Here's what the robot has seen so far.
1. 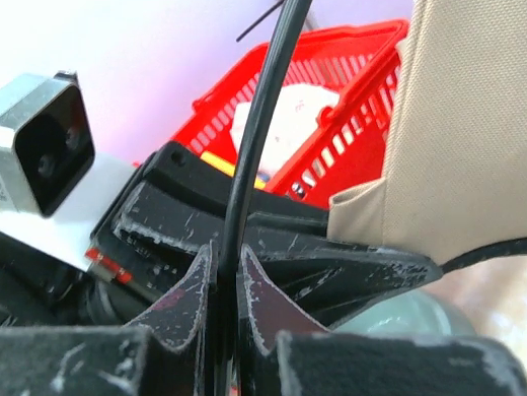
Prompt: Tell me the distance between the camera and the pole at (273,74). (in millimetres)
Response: About 99 mm from the camera.

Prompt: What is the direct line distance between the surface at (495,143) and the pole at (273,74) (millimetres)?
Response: Best guess: 78 mm.

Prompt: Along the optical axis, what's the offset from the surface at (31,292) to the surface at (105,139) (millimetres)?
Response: The gap is 449 mm.

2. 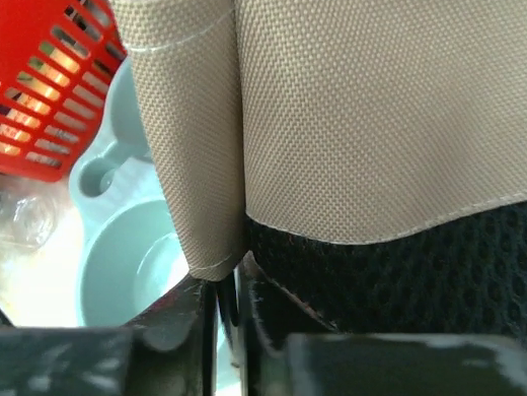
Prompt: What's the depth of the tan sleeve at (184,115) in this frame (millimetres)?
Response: It's about 75 mm away.

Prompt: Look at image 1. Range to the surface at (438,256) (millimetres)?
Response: The depth is 156 mm.

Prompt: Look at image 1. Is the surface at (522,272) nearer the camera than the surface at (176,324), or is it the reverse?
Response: That's the surface at (176,324).

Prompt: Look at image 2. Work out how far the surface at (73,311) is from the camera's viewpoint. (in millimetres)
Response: Its depth is about 349 mm.

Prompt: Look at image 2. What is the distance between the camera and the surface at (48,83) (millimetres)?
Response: Looks like 312 mm.

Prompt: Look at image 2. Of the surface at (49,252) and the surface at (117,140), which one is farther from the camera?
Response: The surface at (49,252) is the more distant one.

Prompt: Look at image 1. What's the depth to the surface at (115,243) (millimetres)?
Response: It's about 148 mm away.

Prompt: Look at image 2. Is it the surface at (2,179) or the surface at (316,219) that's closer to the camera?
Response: Going with the surface at (316,219).

